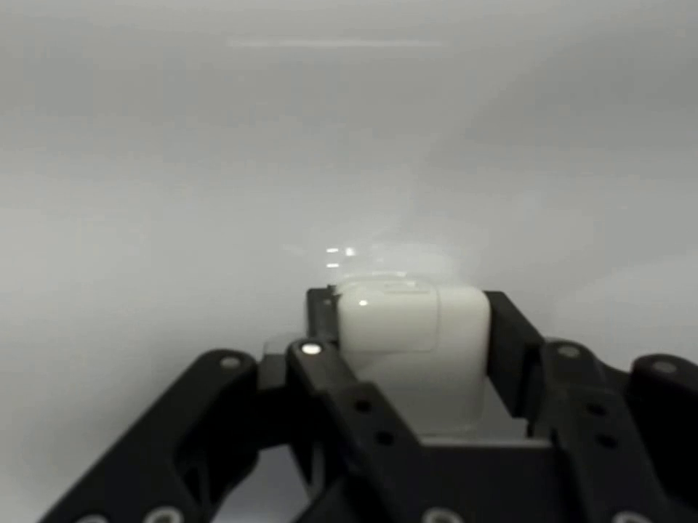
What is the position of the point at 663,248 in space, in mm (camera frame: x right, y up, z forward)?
(108, 4, 191)

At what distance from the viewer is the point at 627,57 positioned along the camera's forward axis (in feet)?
0.557

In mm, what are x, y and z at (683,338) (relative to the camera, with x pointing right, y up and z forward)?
(121, -28, 202)

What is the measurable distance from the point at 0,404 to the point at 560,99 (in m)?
0.217

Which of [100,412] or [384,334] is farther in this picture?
[100,412]

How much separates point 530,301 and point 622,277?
0.032 metres

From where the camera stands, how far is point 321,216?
0.175 m

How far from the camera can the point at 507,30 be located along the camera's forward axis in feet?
0.537

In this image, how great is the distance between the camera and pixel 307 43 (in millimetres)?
159

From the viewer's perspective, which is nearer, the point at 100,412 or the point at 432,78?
the point at 432,78

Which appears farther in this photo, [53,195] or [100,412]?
[100,412]

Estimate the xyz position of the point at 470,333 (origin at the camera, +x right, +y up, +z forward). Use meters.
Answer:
(0.034, -0.020, 0.152)

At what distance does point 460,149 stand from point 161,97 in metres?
0.094

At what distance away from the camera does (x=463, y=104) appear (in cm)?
16.9

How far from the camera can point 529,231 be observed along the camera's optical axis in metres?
0.184

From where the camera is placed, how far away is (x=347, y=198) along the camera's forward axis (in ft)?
0.572

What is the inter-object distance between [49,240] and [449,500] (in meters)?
0.152

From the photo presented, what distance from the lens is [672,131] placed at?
17.8cm

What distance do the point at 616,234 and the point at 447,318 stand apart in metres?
0.077

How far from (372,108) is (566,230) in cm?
7.8

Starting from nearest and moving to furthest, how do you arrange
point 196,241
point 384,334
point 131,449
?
point 131,449 < point 384,334 < point 196,241

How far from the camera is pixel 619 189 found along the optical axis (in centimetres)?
18.3

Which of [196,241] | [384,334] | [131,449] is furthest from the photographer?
[196,241]
